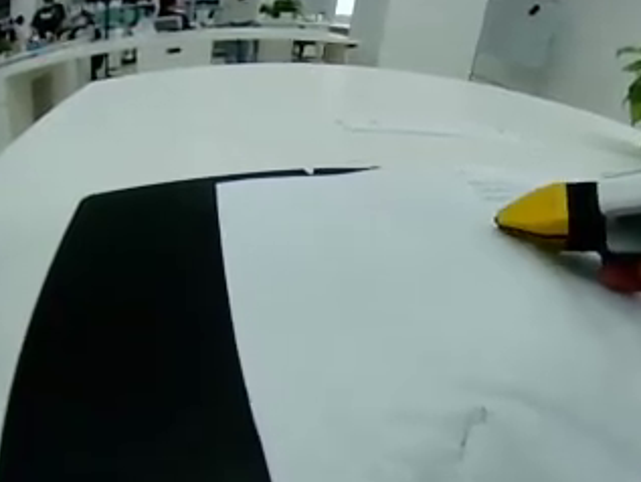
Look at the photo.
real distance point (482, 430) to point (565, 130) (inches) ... 31.1
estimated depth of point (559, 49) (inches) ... 101.4
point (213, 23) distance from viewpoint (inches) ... 160.6
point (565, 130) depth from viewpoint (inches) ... 28.9
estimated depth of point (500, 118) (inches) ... 27.0
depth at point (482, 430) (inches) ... 5.4
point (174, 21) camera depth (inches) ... 137.1
